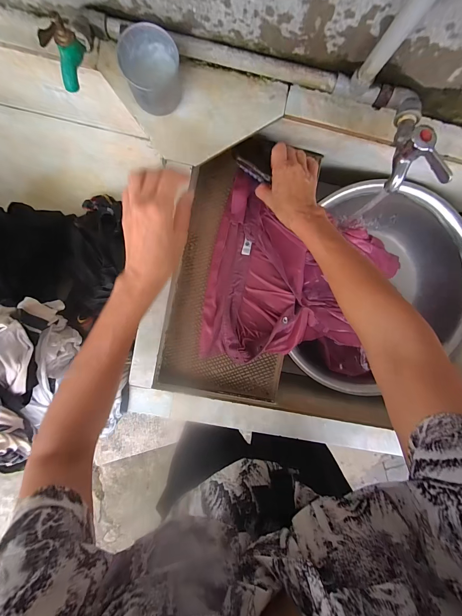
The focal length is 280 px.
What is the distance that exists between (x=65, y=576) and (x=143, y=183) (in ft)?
1.14

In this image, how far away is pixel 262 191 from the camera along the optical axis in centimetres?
45.4

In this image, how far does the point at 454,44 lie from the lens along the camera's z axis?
29.7 centimetres

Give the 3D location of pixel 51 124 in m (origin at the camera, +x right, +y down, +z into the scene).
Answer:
(-0.357, -0.364, 0.563)

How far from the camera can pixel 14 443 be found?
1.266 feet

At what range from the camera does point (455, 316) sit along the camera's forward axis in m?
0.54

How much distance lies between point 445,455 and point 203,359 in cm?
34.1

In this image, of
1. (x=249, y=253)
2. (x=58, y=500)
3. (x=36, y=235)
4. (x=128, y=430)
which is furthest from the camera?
(x=128, y=430)

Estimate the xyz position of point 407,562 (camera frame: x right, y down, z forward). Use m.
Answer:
(0.128, 0.185, 0.207)

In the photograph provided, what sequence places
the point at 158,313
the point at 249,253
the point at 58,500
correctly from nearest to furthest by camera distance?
the point at 58,500
the point at 158,313
the point at 249,253

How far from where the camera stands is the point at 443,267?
0.53m

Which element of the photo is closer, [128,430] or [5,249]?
[5,249]

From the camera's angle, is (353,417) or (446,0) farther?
(353,417)

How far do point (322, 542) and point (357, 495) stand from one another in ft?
0.19

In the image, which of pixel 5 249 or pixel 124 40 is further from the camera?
pixel 5 249

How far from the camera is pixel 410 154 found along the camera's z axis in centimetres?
34.5

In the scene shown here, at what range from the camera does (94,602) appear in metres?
0.21

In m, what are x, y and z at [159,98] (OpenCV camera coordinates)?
(-0.092, -0.270, 0.365)

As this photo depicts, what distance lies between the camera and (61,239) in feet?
1.90

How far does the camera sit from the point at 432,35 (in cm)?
29.3

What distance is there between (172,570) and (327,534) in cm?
12.9

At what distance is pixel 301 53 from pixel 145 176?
0.25m

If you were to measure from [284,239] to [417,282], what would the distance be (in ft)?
0.95
